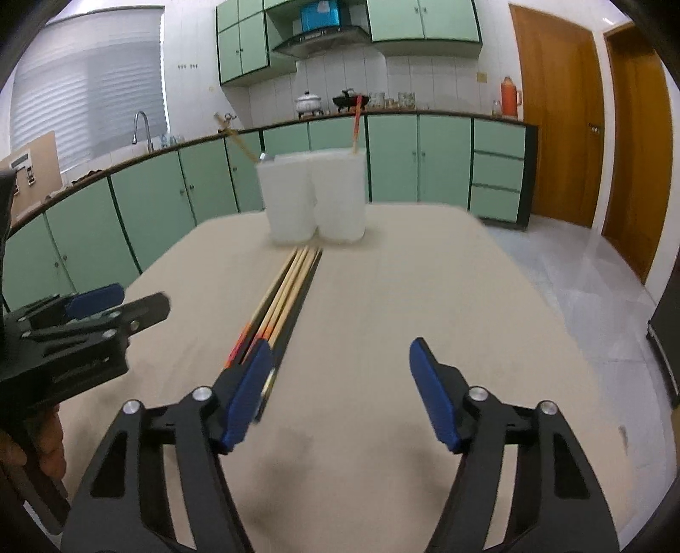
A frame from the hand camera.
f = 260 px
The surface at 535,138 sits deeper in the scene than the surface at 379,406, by 99.0 cm.
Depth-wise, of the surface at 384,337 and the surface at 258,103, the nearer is the surface at 384,337.
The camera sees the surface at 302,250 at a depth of 34.9 cm.
